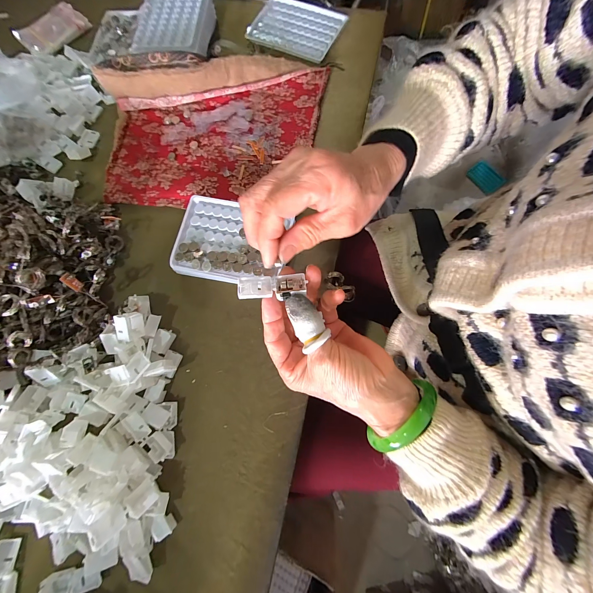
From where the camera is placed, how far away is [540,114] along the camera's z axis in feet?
0.832

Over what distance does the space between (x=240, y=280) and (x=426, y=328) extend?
0.225m

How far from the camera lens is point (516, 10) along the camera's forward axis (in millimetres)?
225

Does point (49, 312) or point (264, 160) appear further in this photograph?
point (264, 160)

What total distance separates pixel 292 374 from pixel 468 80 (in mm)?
291

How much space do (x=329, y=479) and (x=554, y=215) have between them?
0.330m

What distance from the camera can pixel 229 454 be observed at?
27.3 centimetres

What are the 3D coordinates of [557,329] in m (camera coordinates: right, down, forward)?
(0.151, 0.019, 0.152)

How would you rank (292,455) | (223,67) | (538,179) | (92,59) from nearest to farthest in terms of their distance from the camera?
1. (538,179)
2. (292,455)
3. (223,67)
4. (92,59)

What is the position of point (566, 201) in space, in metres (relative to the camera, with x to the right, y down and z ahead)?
(0.152, -0.053, 0.149)

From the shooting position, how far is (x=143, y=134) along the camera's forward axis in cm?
37.2

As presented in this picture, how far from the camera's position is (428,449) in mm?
206

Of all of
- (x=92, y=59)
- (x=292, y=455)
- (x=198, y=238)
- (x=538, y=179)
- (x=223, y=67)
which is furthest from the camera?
(x=92, y=59)

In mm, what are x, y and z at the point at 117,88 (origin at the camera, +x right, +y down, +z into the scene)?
(-234, -272, 350)

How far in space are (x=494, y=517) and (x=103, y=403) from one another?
350mm

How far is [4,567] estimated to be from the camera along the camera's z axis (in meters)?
0.254

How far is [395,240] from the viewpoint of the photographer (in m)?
0.400

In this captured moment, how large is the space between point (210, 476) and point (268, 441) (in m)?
0.068

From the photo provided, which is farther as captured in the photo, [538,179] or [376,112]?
[376,112]

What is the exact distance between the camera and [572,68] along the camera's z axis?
0.206 metres

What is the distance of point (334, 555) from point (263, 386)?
634mm

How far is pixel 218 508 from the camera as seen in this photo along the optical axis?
26.1 cm
